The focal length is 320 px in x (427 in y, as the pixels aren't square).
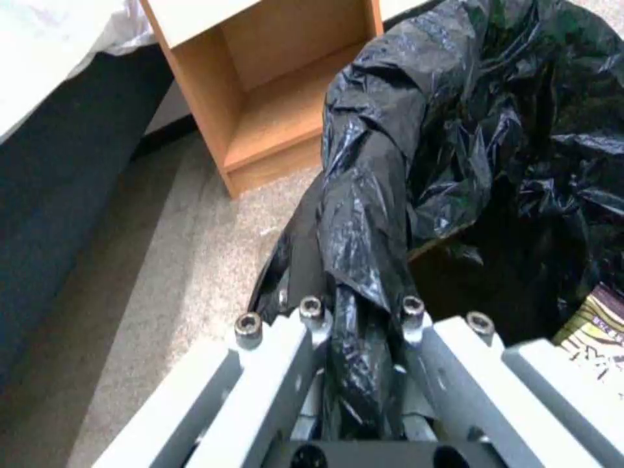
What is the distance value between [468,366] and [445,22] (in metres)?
0.13

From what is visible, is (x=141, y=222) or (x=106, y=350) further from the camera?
(x=141, y=222)

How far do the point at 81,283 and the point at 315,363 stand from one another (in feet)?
2.92

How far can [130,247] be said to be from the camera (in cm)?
79.3

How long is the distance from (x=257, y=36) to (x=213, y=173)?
302 mm

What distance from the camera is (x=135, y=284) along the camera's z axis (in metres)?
0.70

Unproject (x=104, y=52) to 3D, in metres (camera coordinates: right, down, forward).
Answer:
(-0.367, -0.242, 0.561)

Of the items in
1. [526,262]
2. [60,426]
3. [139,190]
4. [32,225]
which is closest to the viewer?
[526,262]

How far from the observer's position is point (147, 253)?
75.2cm

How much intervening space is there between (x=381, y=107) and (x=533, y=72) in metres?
0.10

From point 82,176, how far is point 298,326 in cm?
52.8

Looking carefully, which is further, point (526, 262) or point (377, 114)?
point (526, 262)

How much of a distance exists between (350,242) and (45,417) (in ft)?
2.36

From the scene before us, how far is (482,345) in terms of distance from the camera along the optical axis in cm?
7.6

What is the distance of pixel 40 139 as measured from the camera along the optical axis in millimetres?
418

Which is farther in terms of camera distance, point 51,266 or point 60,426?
point 60,426

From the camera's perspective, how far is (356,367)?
8.7 centimetres

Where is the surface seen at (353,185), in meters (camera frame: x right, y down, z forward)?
(0.015, -0.012, 0.109)

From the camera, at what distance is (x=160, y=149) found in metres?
1.08

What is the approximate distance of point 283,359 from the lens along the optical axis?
0.251 ft

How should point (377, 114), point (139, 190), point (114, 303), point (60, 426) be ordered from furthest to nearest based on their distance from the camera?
point (139, 190)
point (114, 303)
point (60, 426)
point (377, 114)

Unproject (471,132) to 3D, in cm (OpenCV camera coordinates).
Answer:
(8.7, -4.0, 17.0)

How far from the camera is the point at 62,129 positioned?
0.45 m
